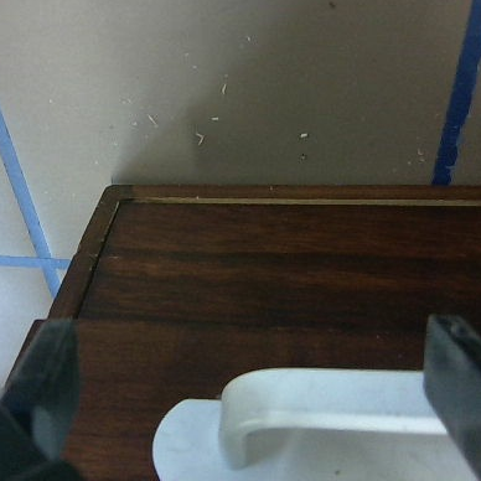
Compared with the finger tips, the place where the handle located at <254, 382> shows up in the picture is lower.
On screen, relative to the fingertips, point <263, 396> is lower.
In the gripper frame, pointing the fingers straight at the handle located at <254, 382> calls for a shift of 0.1 inches right and 1.0 inches down.
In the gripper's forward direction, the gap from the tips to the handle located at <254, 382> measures 0.5 inches.
